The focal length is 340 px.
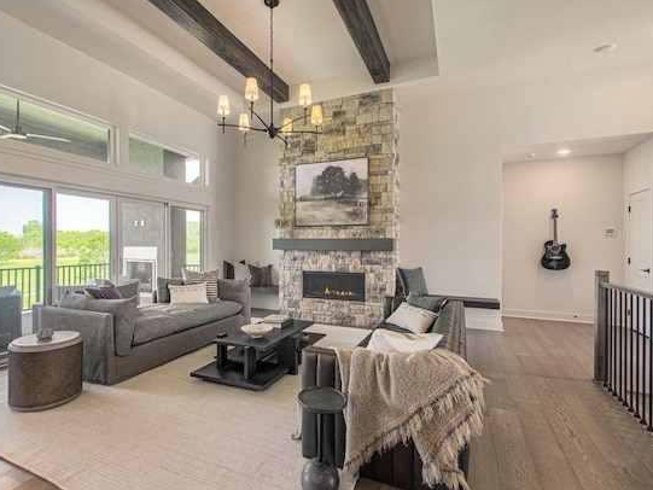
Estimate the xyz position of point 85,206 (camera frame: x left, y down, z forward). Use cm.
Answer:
(319, -50, 433)

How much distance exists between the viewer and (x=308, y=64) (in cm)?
514

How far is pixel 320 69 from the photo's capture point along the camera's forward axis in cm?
529

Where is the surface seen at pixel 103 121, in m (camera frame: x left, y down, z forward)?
(3.02, -1.67, 4.44)

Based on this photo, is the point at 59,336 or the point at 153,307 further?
the point at 153,307

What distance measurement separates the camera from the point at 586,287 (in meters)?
5.71

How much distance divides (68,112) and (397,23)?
166 inches

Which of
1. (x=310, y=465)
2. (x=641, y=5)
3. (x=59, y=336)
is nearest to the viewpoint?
(x=310, y=465)

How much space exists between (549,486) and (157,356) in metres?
3.32

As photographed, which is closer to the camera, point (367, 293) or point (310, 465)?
point (310, 465)

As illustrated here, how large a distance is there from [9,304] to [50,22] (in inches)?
122

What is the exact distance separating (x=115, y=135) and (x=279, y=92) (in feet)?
8.52

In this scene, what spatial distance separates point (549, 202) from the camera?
19.3ft

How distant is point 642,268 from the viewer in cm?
496

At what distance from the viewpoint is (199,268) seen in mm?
6476

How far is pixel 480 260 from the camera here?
534cm

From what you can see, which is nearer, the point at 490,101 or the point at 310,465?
the point at 310,465

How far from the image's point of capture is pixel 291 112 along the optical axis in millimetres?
5972

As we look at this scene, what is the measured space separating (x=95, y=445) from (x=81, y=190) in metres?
3.39

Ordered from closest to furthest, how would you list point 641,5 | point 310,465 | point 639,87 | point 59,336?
point 310,465 < point 59,336 < point 641,5 < point 639,87

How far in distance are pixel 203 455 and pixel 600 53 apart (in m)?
5.89

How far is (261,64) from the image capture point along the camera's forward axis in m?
4.94

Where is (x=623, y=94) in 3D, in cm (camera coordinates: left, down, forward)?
(-394, -200, 468)
